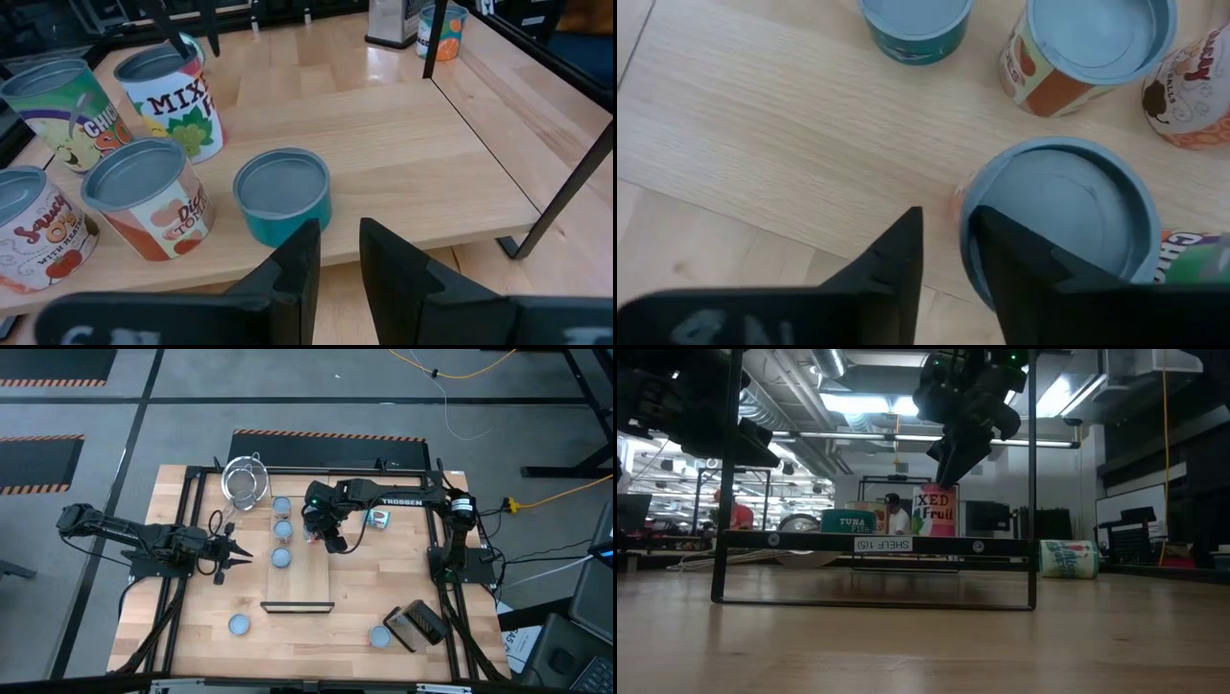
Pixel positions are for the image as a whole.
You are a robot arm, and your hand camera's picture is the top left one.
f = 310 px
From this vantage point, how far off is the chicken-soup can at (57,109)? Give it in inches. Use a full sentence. The depth at the chicken-soup can at (57,109) is 9.3 in.
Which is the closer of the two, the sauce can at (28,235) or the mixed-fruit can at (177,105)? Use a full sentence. Of the sauce can at (28,235) and the mixed-fruit can at (177,105), the lower depth value goes to the sauce can.
